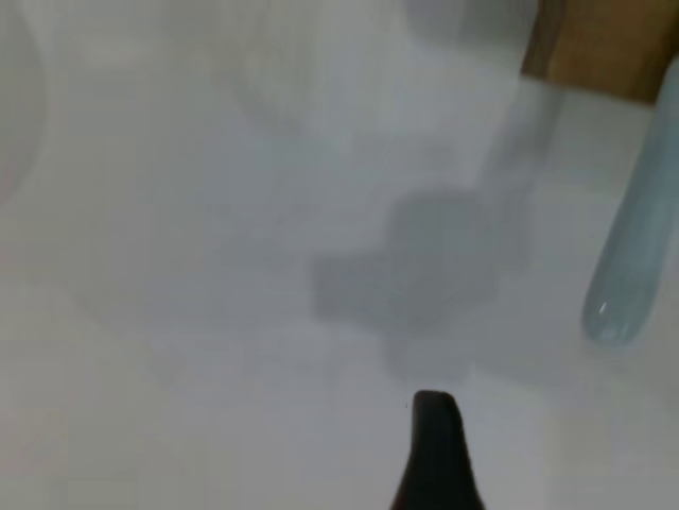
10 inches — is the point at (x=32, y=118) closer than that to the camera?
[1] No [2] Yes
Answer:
2
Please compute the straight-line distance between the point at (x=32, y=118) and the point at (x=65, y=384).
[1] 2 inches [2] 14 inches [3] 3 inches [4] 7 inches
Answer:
3
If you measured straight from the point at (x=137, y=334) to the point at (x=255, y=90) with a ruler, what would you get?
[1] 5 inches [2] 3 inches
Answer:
2
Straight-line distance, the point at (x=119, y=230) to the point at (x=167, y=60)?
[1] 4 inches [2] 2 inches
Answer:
2
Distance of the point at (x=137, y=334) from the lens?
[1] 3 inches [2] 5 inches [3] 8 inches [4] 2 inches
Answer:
3
